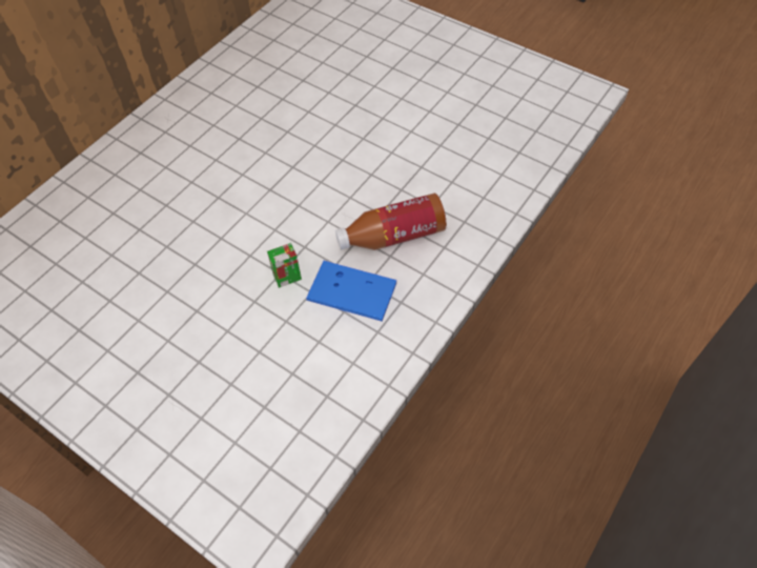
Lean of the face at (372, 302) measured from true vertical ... 90°
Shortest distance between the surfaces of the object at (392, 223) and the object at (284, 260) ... 2.6 inches
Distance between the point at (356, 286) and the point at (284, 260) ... 4.3 inches
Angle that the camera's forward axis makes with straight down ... 33°
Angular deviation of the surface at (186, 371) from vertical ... 90°
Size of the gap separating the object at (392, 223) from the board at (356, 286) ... 0.8 inches
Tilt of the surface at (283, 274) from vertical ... 0°
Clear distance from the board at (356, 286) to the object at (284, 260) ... 0.8 inches
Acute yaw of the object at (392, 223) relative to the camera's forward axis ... 74°
